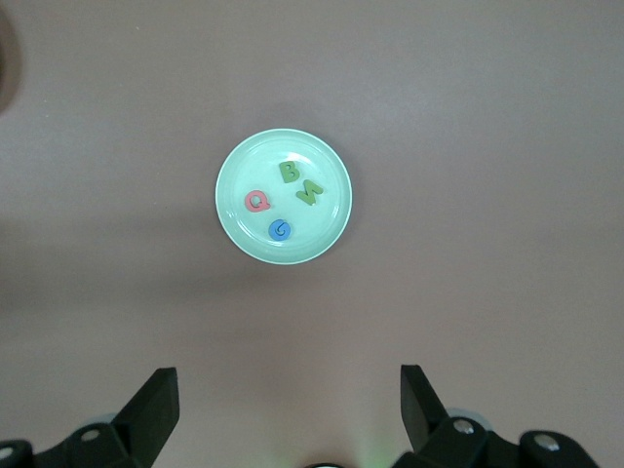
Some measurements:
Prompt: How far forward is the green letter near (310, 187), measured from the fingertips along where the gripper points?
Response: 40.9cm

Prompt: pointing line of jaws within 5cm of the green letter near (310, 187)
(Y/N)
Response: N

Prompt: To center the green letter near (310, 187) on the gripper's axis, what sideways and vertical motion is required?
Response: right: 0.9cm / up: 8.4cm

